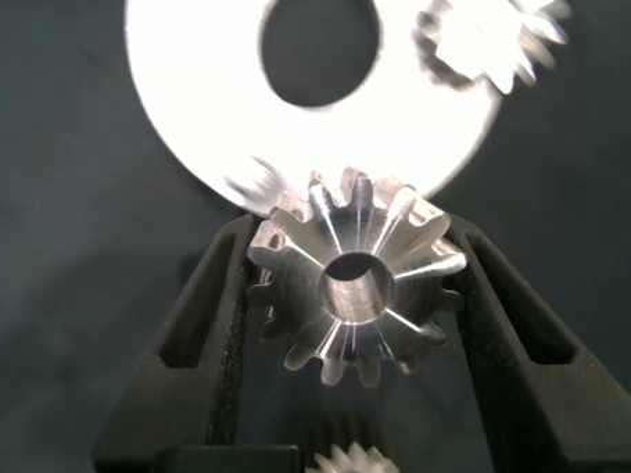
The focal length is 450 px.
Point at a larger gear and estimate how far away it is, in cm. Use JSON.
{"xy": [348, 465], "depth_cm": 18.6}
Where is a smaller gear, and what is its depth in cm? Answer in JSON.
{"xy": [357, 289], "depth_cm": 11.1}
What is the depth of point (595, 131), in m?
0.179
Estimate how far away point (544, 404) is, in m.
0.068
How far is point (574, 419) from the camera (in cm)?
6.6
